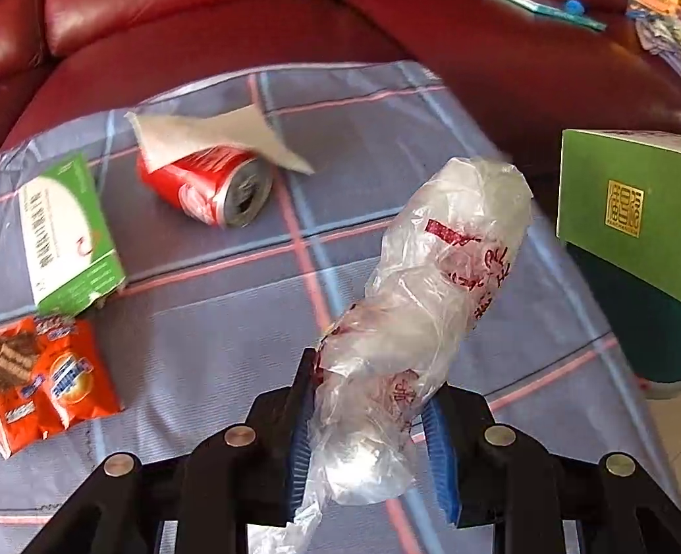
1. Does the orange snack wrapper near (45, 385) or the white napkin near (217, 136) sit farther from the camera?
The white napkin
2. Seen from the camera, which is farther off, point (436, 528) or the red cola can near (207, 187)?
The red cola can near (207, 187)
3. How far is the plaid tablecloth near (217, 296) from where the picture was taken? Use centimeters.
26.3cm
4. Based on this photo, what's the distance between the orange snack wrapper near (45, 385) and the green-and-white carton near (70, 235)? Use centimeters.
11.0cm
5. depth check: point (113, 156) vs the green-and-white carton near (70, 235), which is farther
Point (113, 156)
